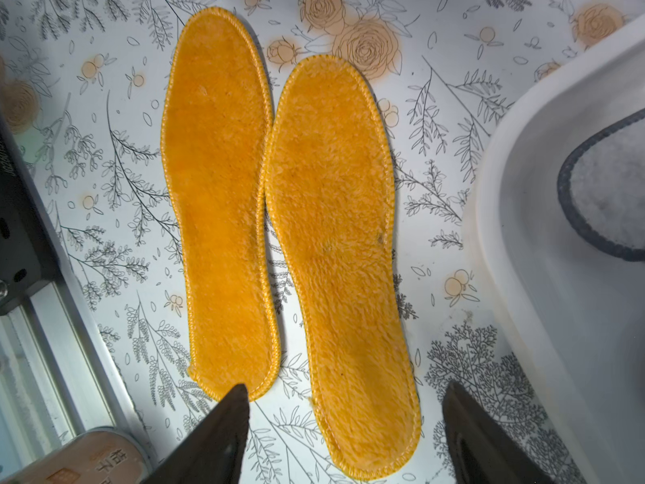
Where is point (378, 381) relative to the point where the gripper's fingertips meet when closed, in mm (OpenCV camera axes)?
(25, 23, 58)

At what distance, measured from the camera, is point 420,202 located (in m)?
0.164

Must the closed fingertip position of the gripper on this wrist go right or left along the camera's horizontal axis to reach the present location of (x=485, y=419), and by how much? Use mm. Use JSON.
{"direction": "right", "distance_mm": 39}

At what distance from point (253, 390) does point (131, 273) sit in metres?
0.113

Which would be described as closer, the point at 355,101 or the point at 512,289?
the point at 512,289

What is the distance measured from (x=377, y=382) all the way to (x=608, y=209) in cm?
14.2

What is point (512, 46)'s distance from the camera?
0.161m

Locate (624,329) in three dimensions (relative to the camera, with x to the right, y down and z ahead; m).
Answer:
(0.165, 0.045, 0.135)

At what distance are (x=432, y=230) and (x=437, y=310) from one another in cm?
4.5

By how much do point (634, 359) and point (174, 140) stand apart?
300 mm

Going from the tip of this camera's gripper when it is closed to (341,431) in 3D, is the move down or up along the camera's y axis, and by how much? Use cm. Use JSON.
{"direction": "down", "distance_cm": 4.8}

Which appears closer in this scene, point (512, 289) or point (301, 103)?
point (512, 289)

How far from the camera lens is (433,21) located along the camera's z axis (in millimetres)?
171

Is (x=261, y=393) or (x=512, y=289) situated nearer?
(x=512, y=289)

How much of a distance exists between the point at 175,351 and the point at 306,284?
10.1cm

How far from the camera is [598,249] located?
0.395 ft

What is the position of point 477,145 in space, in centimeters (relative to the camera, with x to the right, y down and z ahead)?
(9.6, -5.5, 16.0)

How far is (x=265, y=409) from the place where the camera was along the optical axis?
17.1 cm

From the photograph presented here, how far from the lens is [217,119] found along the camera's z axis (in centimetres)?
18.6

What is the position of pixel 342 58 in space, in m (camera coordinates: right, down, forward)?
(0.014, -0.114, 0.181)

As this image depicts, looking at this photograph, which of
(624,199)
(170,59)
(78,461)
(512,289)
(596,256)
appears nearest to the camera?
(512,289)

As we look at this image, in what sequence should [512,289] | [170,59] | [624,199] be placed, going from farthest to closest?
[170,59], [624,199], [512,289]

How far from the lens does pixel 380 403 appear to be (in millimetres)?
152

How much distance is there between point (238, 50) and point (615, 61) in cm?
19.7

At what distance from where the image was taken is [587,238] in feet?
0.398

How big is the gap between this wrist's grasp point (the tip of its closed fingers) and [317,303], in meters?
0.069

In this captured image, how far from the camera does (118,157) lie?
0.206 metres
